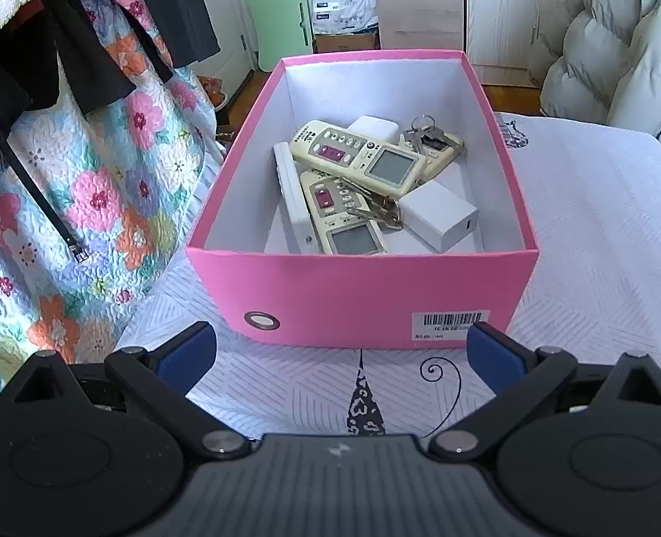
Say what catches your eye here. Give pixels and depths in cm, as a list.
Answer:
- white remote (292, 196): 33.1 cm
- pink box (364, 293): 23.5 cm
- white charger block (441, 216): 32.8 cm
- white case (375, 127): 42.3 cm
- white-clothed table (615, 244): 31.4 cm
- floral quilt (96, 201): 79.5 cm

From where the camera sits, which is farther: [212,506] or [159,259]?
[159,259]

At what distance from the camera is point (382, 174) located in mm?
367

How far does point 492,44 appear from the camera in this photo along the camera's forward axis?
1.690 metres

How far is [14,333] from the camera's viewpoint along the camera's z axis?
65.0cm

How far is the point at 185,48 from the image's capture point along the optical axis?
2.884 ft

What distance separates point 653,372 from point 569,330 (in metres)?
0.238

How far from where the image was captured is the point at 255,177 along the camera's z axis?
1.131 feet

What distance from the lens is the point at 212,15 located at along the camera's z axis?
1772mm

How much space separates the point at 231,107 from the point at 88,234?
152.7 centimetres

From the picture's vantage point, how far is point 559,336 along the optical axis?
27.1 cm

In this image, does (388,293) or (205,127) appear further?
(205,127)

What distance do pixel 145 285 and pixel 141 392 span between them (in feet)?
3.428

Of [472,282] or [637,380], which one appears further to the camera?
[472,282]

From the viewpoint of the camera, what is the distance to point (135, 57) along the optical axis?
35.82 inches

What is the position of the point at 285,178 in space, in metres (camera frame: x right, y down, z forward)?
(-0.040, -0.080, 0.347)

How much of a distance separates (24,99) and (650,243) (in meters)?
0.856

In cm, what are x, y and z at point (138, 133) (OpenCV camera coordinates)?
(-55.2, -37.4, 99.6)
